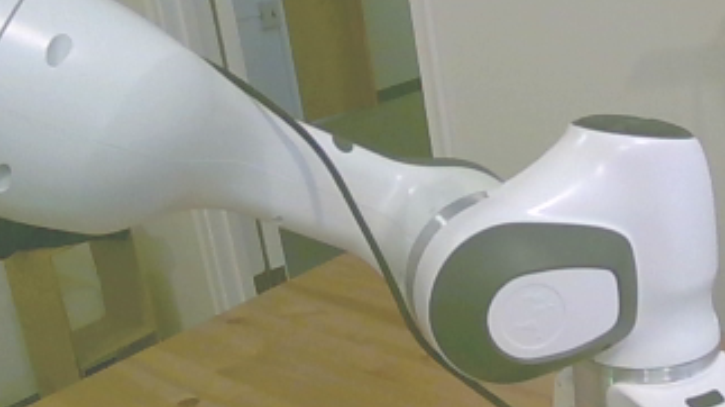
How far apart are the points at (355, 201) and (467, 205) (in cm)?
9.2
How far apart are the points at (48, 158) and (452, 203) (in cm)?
20.0
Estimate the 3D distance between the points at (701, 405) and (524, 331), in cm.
11.0
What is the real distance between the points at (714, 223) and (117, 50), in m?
0.31
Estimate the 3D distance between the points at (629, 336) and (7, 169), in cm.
30.5
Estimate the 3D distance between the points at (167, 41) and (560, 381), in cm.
34.5
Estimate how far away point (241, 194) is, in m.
0.49
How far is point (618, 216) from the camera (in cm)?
45.4
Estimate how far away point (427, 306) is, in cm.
43.6
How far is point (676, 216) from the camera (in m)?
0.46
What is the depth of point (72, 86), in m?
0.35
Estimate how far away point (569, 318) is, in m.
0.43
